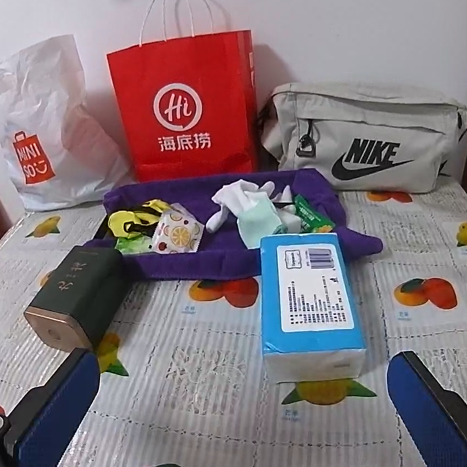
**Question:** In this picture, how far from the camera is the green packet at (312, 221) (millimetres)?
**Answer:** 455 millimetres.

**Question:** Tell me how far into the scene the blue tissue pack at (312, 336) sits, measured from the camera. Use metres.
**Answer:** 0.280 metres.

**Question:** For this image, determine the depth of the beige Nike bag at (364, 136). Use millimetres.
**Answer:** 508 millimetres.

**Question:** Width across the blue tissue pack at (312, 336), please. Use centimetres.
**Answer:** 8.7 centimetres.

